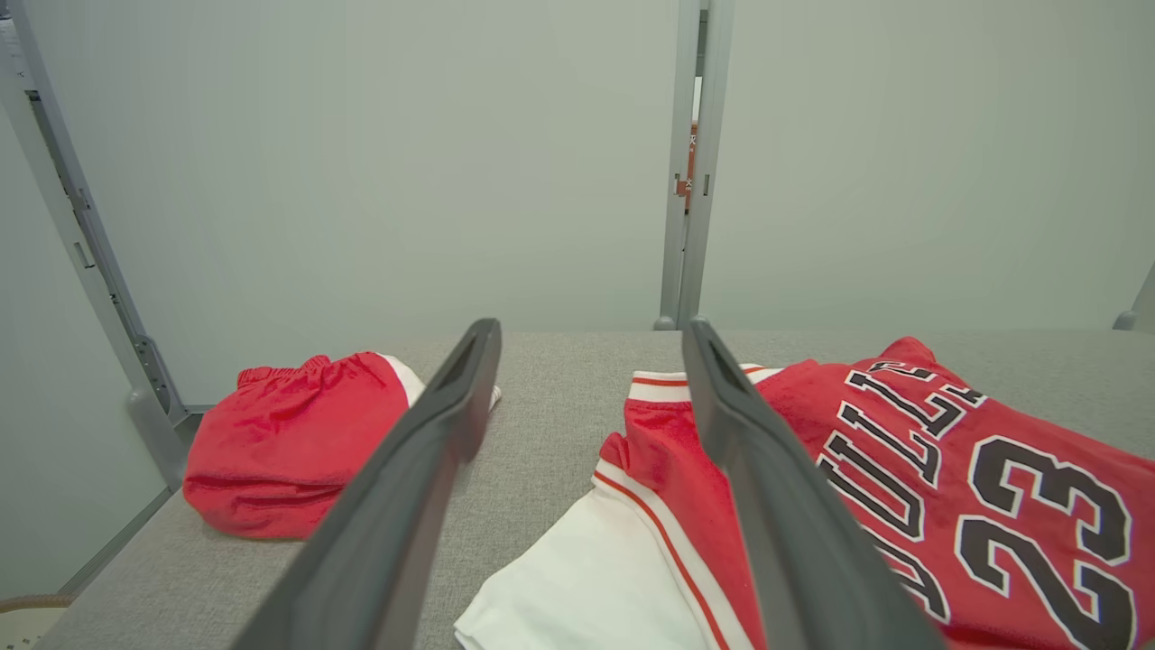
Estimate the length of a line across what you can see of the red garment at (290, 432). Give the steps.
Real span: about 15.7 cm
Edge pixels: (216, 527), (350, 356)
Apparent span = sqrt((350 - 216)^2 + (527 - 356)^2) = 217 px
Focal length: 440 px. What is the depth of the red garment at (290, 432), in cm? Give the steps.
Depth = focal length * real span / apparent span = 440 * 15.7 / 217 = 31.8 cm
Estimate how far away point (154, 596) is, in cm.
22.9
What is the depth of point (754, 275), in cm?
79.1
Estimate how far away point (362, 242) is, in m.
0.746
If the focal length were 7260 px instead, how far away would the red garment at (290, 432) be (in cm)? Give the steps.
Depth = focal length * real span / apparent span = 7260 * 15.7 / 217 = 525.3 cm
